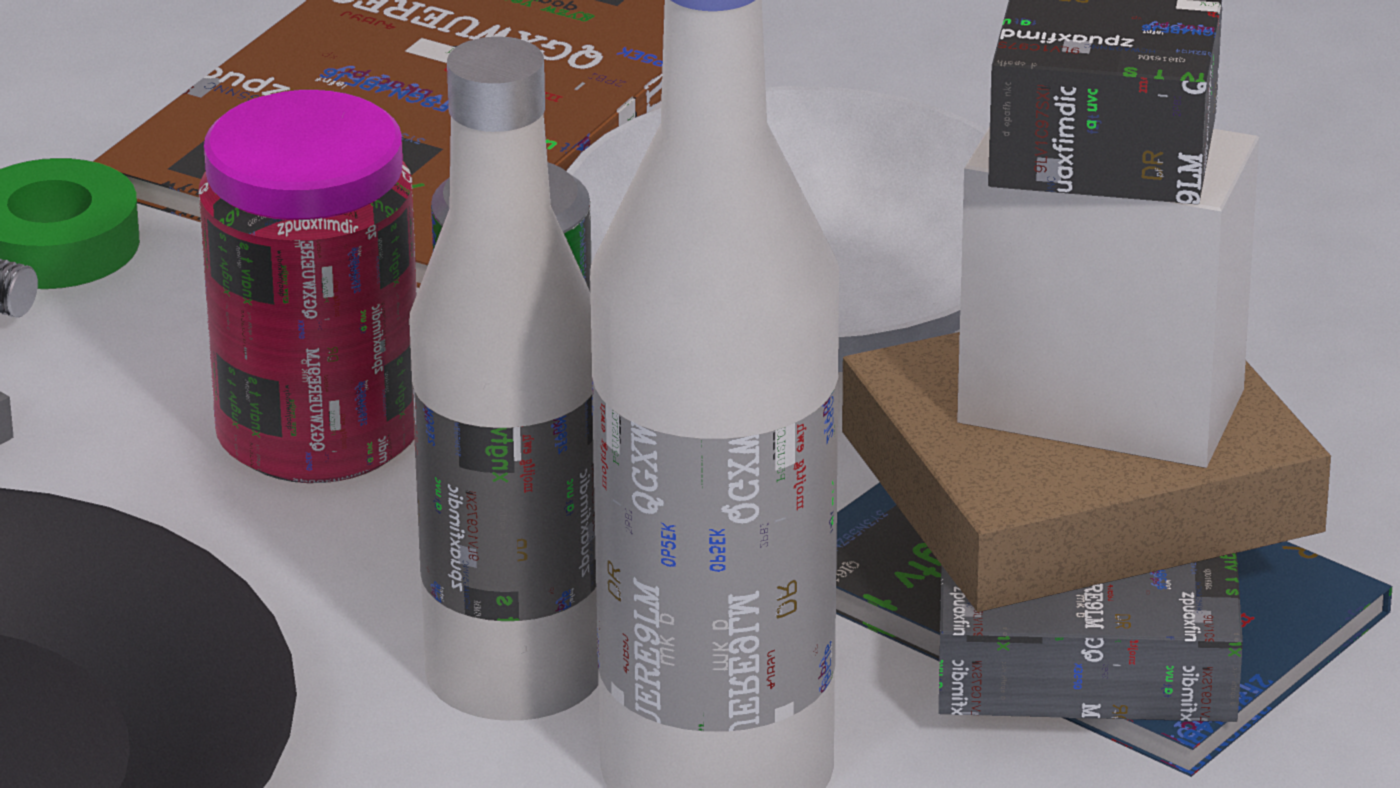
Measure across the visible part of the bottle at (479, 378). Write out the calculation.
True size ≈ 5.7 cm
Endpoints: (412, 380), (591, 377)
Size in the image = √((591 − 412)² + (380 − 377)²) = 179 px
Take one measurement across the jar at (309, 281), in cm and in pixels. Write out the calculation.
True size ≈ 13.7 cm
Endpoints: (301, 90), (318, 482)
Size in the image = √((318 − 301)² + (482 − 90)²) = 392 px
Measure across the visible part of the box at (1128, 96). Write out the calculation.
True size ≈ 7.2 cm
Endpoints: (991, 89), (1216, 102)
Size in the image = √((1216 − 991)² + (102 − 89)²) = 225 px
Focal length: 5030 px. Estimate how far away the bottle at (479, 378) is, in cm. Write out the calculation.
Distance from the camera = focal length × true size / size in the image = 5030 × 5.7 / 179 = 160.2 cm
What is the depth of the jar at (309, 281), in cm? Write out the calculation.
Distance from the camera = focal length × true size / size in the image = 5030 × 13.7 / 392 = 175.8 cm
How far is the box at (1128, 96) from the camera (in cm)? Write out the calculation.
Distance from the camera = focal length × true size / size in the image = 5030 × 7.2 / 225 = 161.0 cm
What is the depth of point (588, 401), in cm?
160.6
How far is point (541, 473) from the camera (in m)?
1.604
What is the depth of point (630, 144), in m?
1.896
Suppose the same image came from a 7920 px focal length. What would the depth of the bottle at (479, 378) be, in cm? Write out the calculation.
Distance from the camera = focal length × true size / size in the image = 7920 × 5.7 / 179 = 252.2 cm
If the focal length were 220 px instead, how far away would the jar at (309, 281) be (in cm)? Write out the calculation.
Distance from the camera = focal length × true size / size in the image = 220 × 13.7 / 392 = 7.7 cm
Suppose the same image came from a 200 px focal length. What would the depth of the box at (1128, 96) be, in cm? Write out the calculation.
Distance from the camera = focal length × true size / size in the image = 200 × 7.2 / 225 = 6.4 cm
